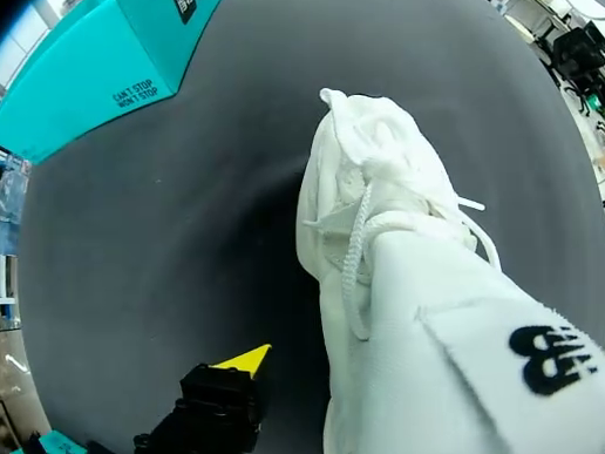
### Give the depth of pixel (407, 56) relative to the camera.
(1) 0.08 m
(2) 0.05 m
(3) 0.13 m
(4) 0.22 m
4

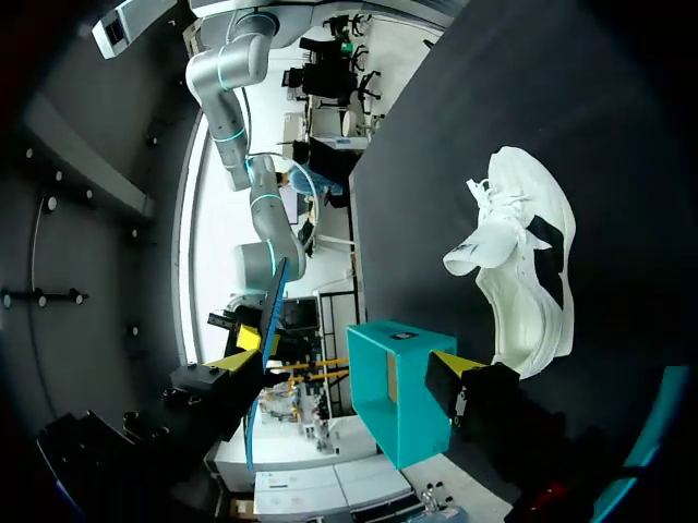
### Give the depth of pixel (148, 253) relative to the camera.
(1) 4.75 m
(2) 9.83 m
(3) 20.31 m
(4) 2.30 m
4

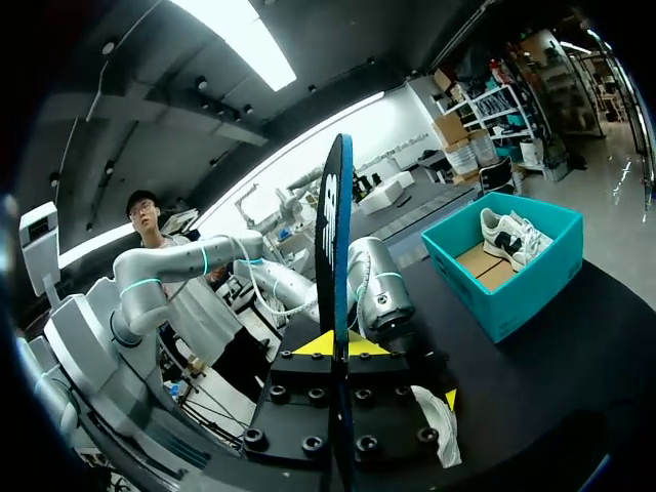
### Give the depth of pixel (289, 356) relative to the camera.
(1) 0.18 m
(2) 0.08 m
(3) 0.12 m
2

